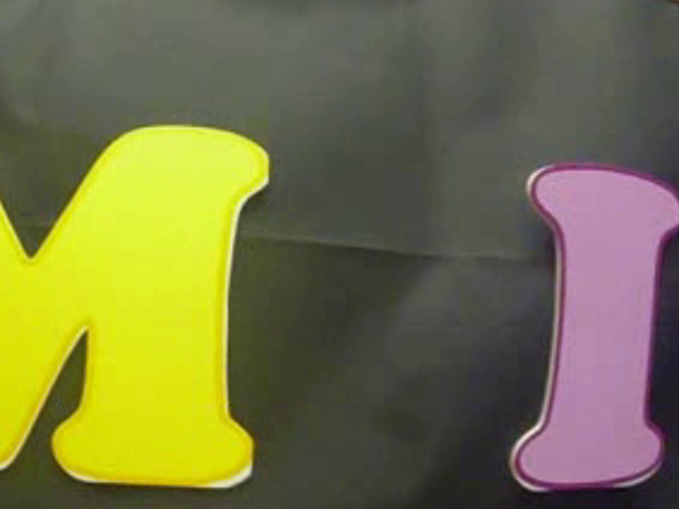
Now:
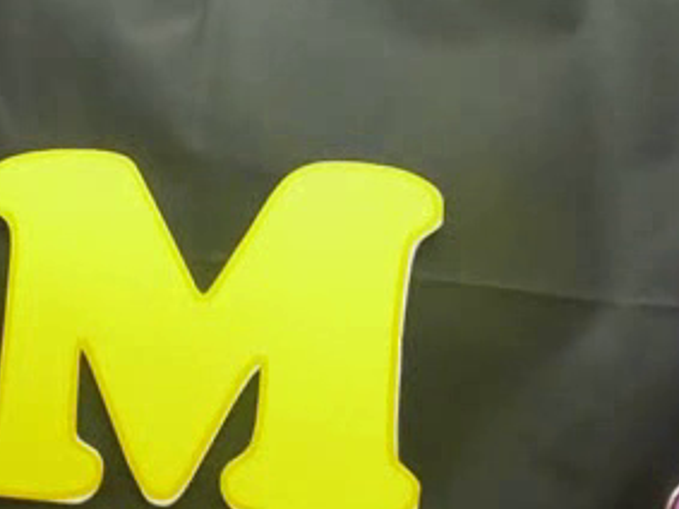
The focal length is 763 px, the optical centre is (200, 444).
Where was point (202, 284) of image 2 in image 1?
[30, 249]
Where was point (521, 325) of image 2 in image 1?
[354, 281]
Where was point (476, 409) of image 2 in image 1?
[310, 365]
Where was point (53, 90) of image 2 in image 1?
out of view
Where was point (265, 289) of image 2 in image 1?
[91, 252]
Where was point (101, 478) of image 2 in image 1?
out of view
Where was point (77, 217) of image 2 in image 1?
out of view
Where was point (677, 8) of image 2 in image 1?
out of view
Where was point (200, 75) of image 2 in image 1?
[36, 49]
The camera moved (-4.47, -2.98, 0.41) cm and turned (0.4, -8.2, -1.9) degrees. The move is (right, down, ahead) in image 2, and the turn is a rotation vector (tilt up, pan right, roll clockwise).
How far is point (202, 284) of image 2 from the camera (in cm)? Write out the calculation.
In image 1: (30, 249)
Lens distortion: too large to triangulate
Depth by eye ≈ 56.5 cm
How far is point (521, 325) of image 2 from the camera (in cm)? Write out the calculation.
In image 1: (354, 281)
Lens distortion: too large to triangulate
Depth by eye ≈ 53.2 cm
